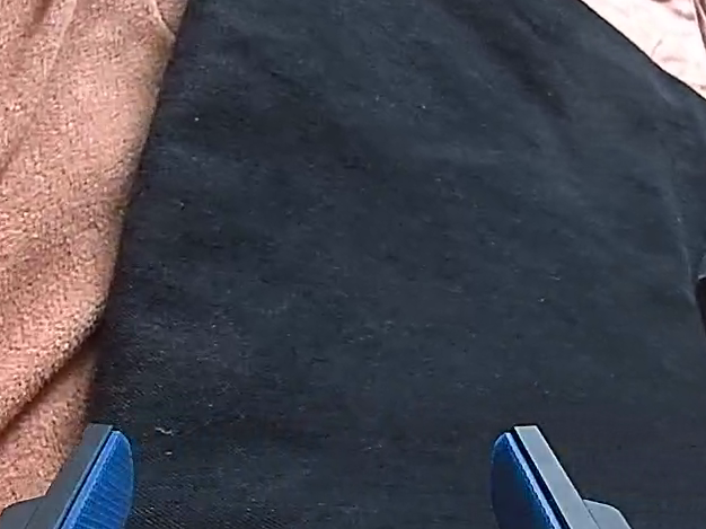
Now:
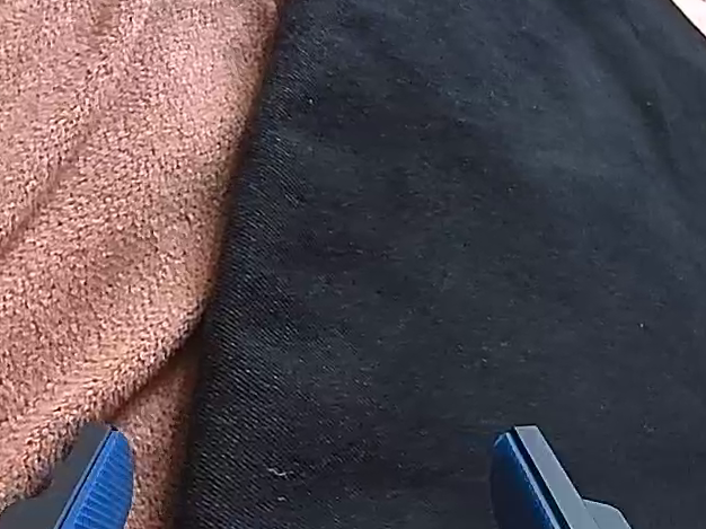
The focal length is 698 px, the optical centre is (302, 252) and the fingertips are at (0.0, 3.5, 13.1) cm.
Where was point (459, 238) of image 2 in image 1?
[341, 227]
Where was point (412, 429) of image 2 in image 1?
[291, 394]
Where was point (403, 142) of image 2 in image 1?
[286, 146]
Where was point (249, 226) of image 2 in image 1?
[139, 226]
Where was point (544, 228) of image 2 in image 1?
[429, 214]
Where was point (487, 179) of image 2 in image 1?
[369, 174]
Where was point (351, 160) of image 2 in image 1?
[234, 166]
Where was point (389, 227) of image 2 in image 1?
[272, 221]
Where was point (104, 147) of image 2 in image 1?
[22, 170]
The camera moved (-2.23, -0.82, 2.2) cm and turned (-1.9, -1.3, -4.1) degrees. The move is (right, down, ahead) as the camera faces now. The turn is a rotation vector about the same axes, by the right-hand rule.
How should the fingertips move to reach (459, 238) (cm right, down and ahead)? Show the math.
Match in image 1: (341, 227)
Lens distortion: small
Corrected for the turn = (341, 227) rotated by (1.9, 1.3, 4.1) degrees = (360, 207)
Disparity in x = 360 − 459 = -99 px
Pixels from centre = 360 − 302 = 58 px
Depth = (focal length × move right − pixels from centre × move ahead) ÷ disparity = (698 × (-2.23) − 58 × 2.2) ÷ (-99) = (-1556.54 − 127.6) ÷ (-99) = -1684.14 ÷ (-99) = 17.0 cm
Right of the camera = (x − centre x) × depth ÷ focal length = (459 − 302) × 17.0 ÷ 698 = 3.8 cm
Down from the camera = (y − centre y) × depth ÷ focal length = (238 − 252) × 17.0 ÷ 698 = -0.3 cm
From the fingertips = (right, down, depth) − fingertips = (3.8, -0.3, 17.0) − (0.0, 3.5, 13.1) = (3.8, -3.8, 3.9) cm
If I closed now, would that point be between the fingertips? no
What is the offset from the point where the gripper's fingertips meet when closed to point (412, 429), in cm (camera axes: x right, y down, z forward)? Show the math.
Match in image 1: (291, 394)
Lens distortion: small
Corrected for the turn = (291, 394) rotated by (1.9, 1.3, 4.1) degrees = (298, 369)
Disparity in x = 298 − 412 = -114 px
Pixels from centre = 298 − 302 = -4 px
Depth = (focal length × move right − pixels from centre × move ahead) ÷ disparity = (698 × (-2.23) − (-4) × 2.2) ÷ (-114) = (-1556.54 − (-8.8)) ÷ (-114) = -1547.74 ÷ (-114) = 13.6 cm
Right of the camera = (x − centre x) × depth ÷ focal length = (412 − 302) × 13.6 ÷ 698 = 2.1 cm
Down from the camera = (y − centre y) × depth ÷ focal length = (429 − 252) × 13.6 ÷ 698 = 3.4 cm
From the fingertips = (right, down, depth) − fingertips = (2.1, 3.4, 13.6) − (0.0, 3.5, 13.1) = (2.1, -0.1, 0.5) cm
If I closed now, would that point be between the fingertips? maybe
